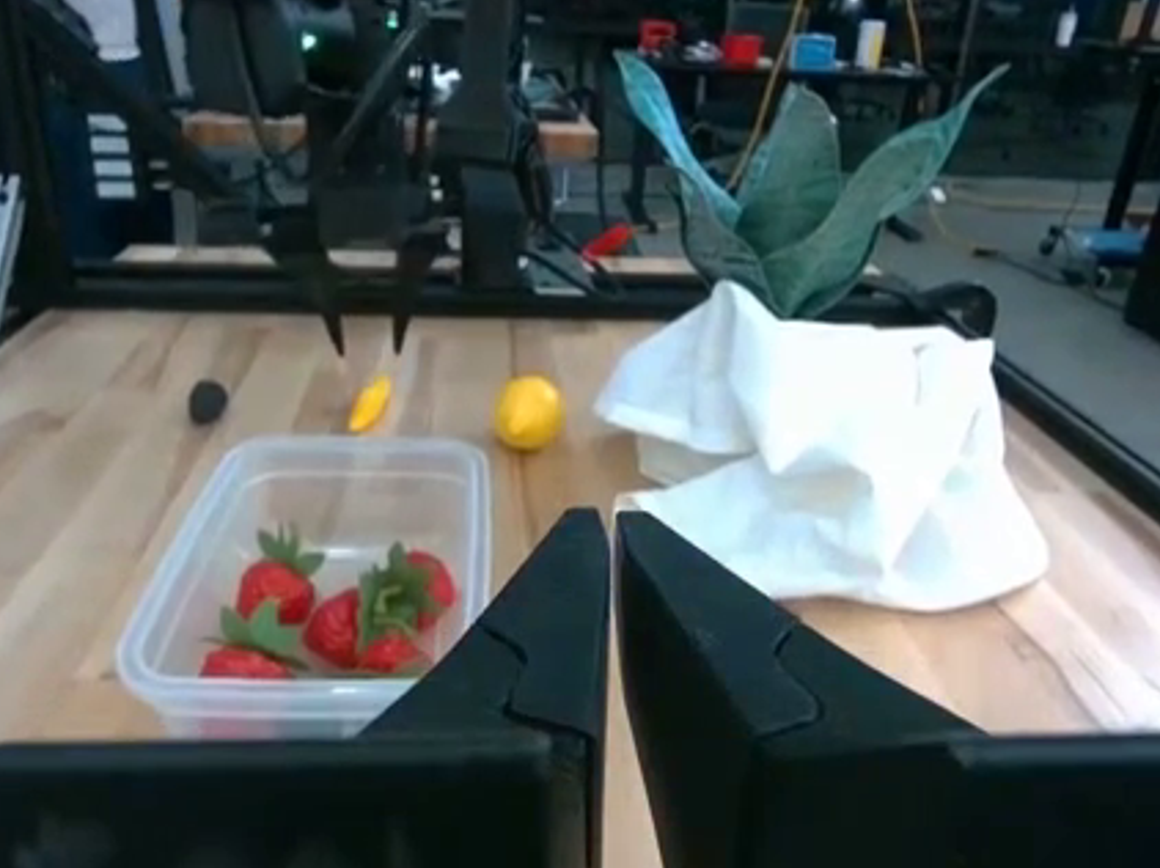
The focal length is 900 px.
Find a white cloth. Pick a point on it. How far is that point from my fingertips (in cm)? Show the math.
Where the fingertips would meet: pixel (633, 549), depth: about 10.9 cm
White cloth: pixel (815, 427), depth: about 41.6 cm
Forward = object depth - fingertip depth = 41.6 - 10.9 = 30.7 cm
Right of the fingertips: about 11.4 cm
Down from the fingertips: about -0.4 cm
Straight-line distance = sqrt(forward^2 + right^2 + down^2) = sqrt(30.7^2 + 11.4^2 + (-0.4)^2) = 32.8 cm
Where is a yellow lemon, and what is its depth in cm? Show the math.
Position in the image: (529, 410)
Edge pixels: (527, 377), (527, 449)
Apparent size = 449 - 377 = 72 px
True size: about 4.1 cm
Distance from the camera = focal length * true size / apparent size = 900 * 4.1 / 72 = 51.2 cm
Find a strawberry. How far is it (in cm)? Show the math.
Position in the image: (279, 578)
Edge pixels: (248, 567), (313, 582)
Apparent size = sqrt((313 - 248)^2 + (582 - 567)^2) = 67 px
True size: about 2.6 cm
Distance from the camera = focal length * true size / apparent size = 900 * 2.6 / 67 = 34.9 cm
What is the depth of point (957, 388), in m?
0.429
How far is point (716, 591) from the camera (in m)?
0.082
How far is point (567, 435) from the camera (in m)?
0.544
